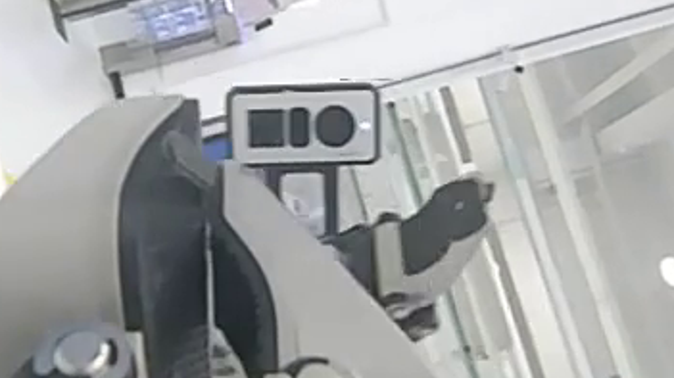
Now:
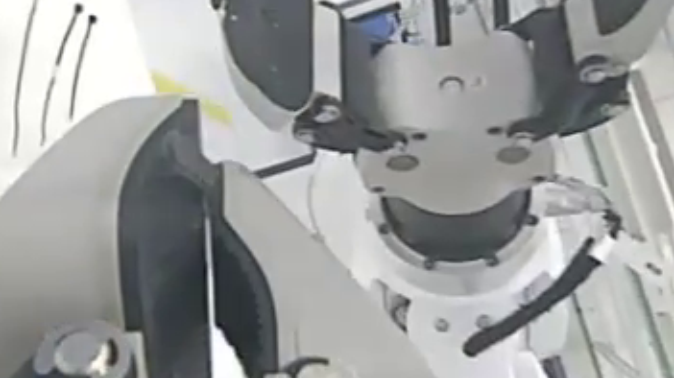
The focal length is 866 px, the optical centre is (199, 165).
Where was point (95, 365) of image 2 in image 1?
on the gripper
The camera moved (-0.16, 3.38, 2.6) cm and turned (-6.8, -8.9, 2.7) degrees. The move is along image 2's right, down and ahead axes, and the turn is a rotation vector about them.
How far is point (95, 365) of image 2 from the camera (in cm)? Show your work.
In image 1: it moves with the camera, so can't triangulate
Depth ≈ 9.1 cm
